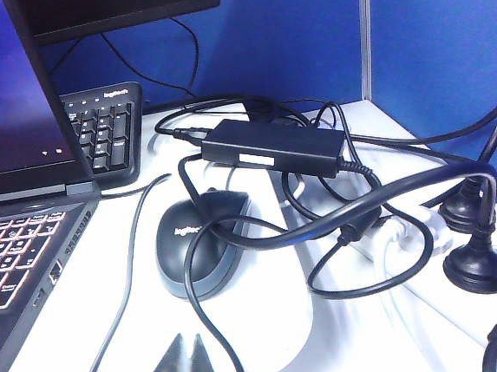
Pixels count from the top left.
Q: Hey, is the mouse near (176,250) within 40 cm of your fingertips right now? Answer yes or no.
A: yes
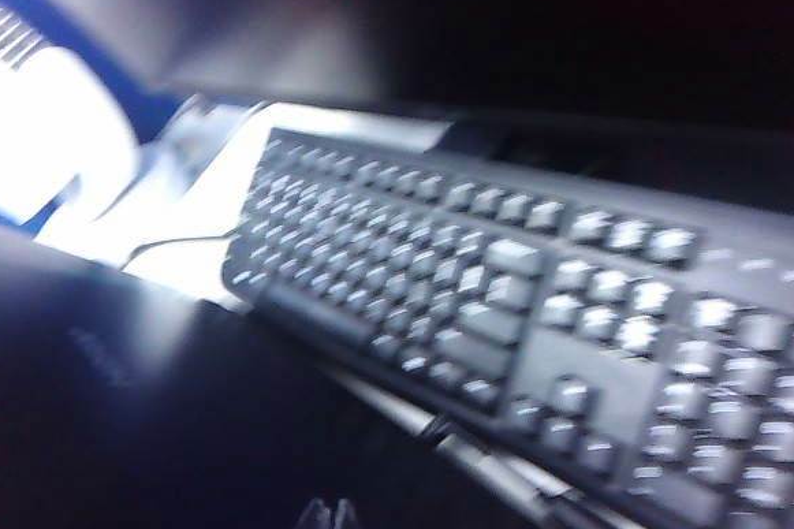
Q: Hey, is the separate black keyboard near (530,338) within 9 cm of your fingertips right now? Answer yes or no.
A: no
